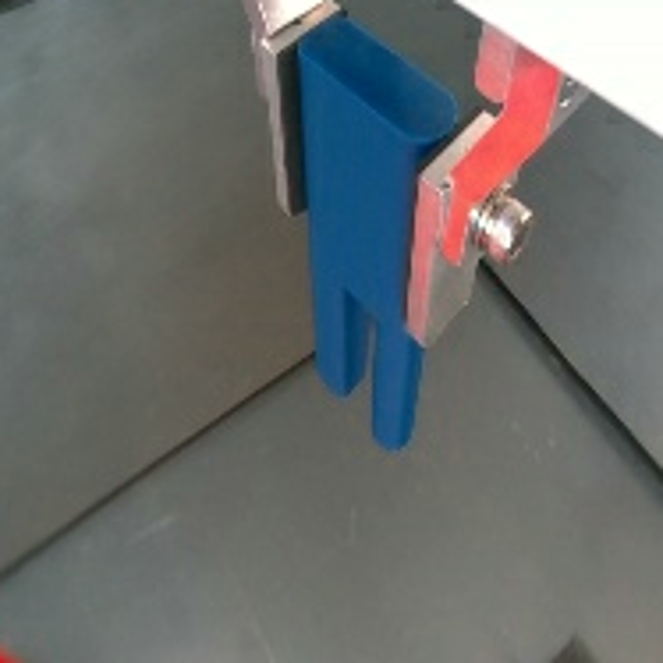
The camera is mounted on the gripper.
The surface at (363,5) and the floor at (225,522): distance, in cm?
27.5 cm
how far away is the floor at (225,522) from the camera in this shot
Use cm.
34.0 cm
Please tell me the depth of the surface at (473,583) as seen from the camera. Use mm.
325 mm
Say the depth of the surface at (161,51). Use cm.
33.1 cm
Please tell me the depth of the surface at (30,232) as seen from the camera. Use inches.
12.2 in
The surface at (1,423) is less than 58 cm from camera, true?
Yes
